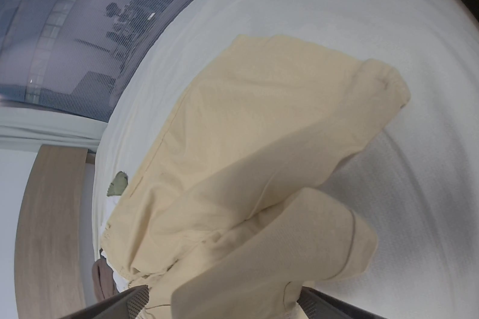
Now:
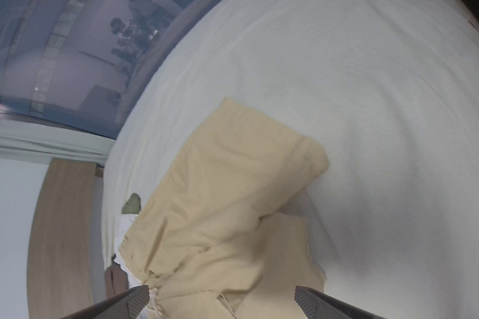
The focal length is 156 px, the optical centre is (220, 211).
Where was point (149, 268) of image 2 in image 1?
[133, 264]
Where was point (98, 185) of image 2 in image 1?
[89, 173]
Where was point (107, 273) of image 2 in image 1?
[95, 269]
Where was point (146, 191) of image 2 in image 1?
[134, 165]
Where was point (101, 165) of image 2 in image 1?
[93, 151]
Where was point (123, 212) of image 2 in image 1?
[108, 194]
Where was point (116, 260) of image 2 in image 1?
[102, 253]
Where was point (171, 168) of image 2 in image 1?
[163, 129]
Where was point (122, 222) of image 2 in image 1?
[107, 207]
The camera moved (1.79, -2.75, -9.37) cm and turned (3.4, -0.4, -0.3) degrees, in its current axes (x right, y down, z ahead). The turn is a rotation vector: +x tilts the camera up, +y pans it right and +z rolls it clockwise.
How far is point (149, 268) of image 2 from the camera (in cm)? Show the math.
Match in image 1: (133, 264)
Lens distortion: too large to triangulate
Depth ≈ 30.8 cm
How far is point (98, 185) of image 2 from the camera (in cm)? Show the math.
Match in image 1: (89, 173)
Lens distortion: too large to triangulate
Depth ≈ 98.7 cm
